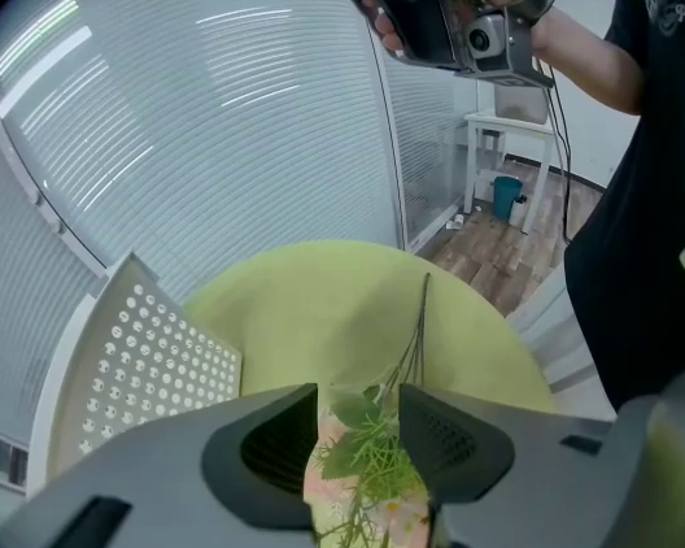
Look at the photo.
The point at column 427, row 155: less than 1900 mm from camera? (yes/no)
yes
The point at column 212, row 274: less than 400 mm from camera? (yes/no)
no
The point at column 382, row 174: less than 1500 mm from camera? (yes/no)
yes
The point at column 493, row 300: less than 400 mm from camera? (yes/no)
no
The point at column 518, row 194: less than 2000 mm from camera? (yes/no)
yes
